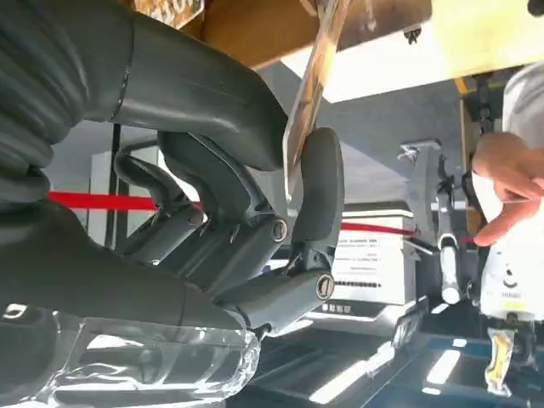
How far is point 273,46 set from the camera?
0.210 metres

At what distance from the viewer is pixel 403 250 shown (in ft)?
18.602

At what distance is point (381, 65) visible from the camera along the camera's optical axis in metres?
0.495

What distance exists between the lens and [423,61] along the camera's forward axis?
477 millimetres

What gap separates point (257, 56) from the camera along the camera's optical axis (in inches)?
8.58

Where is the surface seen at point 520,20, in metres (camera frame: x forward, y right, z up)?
(0.385, 0.276, 0.204)

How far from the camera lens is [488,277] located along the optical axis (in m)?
1.728

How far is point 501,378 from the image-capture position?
163.3 cm

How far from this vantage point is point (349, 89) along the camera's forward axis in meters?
0.569

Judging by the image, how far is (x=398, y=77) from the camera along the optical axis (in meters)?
0.522

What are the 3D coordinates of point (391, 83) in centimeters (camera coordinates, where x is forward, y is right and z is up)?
(54.0, 18.0, 18.1)

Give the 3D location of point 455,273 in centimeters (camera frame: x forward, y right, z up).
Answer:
(188.2, 97.8, -37.0)
